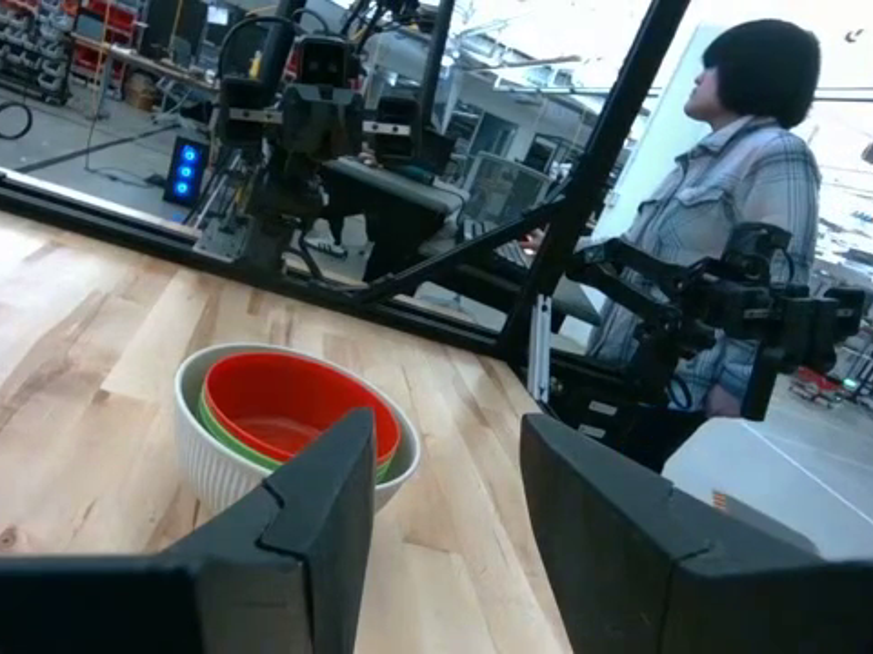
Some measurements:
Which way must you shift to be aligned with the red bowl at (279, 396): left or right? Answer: left
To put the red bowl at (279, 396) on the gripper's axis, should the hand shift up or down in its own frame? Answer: down
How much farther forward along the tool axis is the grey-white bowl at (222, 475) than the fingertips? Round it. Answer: 0.17 m
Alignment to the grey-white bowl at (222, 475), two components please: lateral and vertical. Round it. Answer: left by 0.10 m / down by 0.12 m
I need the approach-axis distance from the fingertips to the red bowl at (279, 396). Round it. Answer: 0.26 m
